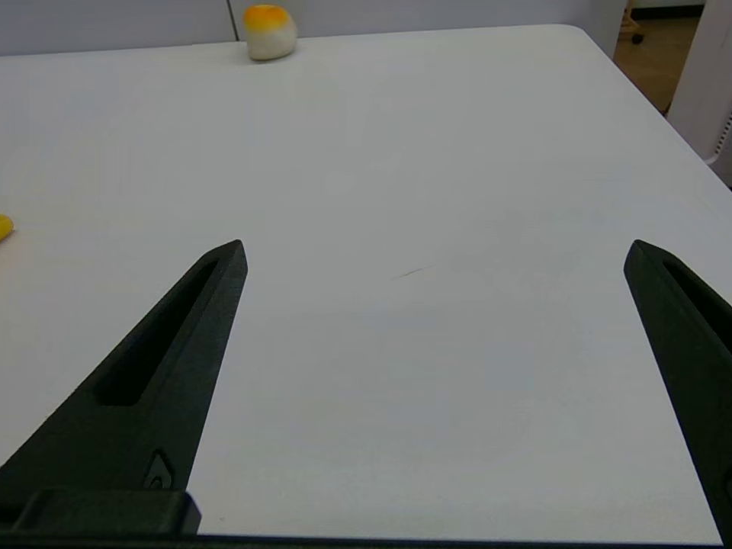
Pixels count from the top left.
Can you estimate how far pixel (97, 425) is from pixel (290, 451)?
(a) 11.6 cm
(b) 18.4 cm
b
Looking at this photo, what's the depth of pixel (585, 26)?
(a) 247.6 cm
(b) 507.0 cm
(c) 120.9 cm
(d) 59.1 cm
d
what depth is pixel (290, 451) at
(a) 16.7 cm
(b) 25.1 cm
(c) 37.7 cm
b
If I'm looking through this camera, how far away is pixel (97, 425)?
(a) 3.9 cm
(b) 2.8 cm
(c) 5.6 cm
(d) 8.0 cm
d
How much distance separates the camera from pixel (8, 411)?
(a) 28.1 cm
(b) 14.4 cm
a
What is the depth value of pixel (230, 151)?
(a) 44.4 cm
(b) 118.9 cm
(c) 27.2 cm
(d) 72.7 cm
a
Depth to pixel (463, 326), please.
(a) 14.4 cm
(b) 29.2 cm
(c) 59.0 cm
b
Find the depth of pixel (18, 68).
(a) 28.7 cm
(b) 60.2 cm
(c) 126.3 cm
b
